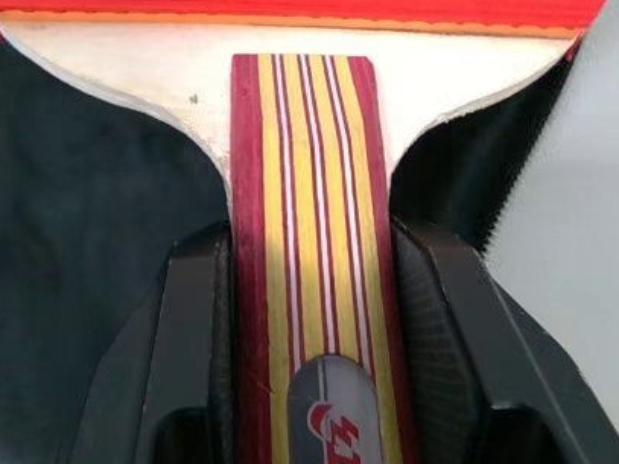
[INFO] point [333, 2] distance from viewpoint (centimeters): 11.1
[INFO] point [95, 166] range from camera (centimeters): 14.3
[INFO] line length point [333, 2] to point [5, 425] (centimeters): 11.4
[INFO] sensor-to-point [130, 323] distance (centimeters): 6.9
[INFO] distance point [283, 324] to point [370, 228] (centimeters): 1.9
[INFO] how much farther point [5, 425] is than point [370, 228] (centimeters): 4.1
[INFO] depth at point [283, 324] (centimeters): 8.1
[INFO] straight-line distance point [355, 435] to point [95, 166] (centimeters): 9.8
